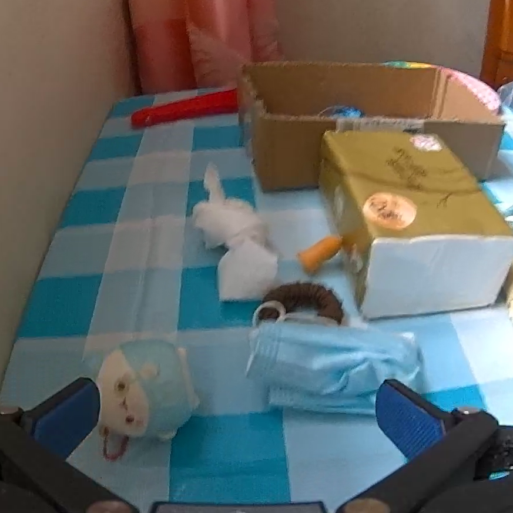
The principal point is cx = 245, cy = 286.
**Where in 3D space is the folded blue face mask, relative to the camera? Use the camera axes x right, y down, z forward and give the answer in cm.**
(4.3, 4.0, 19.4)

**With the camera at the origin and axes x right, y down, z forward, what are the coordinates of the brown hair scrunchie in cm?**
(4.0, 1.2, 25.5)

